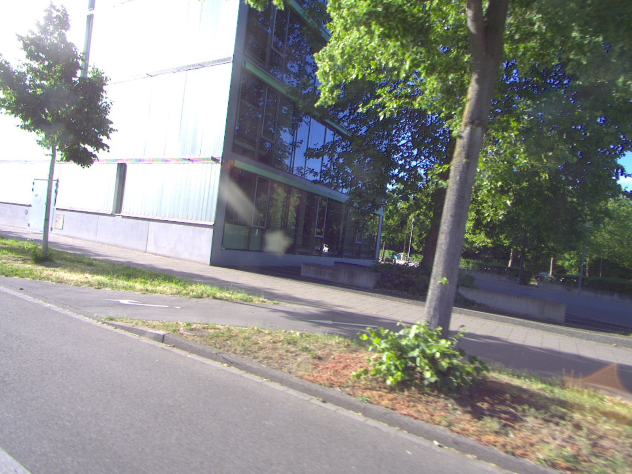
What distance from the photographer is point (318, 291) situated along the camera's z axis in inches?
436

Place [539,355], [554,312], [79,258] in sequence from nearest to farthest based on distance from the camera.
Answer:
[539,355] < [554,312] < [79,258]

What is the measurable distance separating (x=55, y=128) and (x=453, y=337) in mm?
10379

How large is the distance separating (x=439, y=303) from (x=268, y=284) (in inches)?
298

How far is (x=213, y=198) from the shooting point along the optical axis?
48.1ft

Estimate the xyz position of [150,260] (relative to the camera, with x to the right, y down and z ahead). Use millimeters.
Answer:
(-6004, 816, 14244)

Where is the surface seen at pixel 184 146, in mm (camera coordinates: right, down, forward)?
(-5235, -3442, 15670)

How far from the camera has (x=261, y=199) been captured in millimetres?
18850

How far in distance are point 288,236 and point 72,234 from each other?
10691 mm

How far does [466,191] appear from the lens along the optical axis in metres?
4.48

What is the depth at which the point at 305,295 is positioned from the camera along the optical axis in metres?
10.2

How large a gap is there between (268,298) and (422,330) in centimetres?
365

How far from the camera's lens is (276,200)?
58.9ft

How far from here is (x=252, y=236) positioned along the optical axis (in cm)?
1654

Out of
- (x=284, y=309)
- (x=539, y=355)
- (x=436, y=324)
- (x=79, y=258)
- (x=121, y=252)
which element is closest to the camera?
(x=436, y=324)

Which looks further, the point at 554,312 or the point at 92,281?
the point at 554,312

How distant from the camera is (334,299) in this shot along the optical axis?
9.98 meters

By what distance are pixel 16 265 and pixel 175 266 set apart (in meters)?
4.34

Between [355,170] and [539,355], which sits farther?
[355,170]

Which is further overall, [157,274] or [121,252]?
[121,252]

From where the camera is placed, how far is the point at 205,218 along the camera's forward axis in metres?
14.8

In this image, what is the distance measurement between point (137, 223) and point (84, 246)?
2264 millimetres

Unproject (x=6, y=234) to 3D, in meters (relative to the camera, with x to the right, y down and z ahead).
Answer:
(-13.79, -0.08, 17.59)
